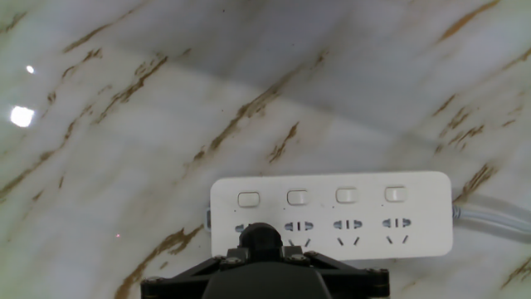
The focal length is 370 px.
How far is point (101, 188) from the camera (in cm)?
33.6
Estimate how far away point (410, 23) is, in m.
0.349
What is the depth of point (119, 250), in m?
0.335
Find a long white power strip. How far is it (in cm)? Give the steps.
Pixel: (357, 216)
Edge pixels: (211, 221), (452, 213)
Span in the image = sqrt((452 - 211)^2 + (221 - 213)^2) = 241 px
Actual span ≈ 20.3 cm
Distance from the camera = focal length * actual span / span in the image = 370 * 20.3 / 241 = 31.2 cm
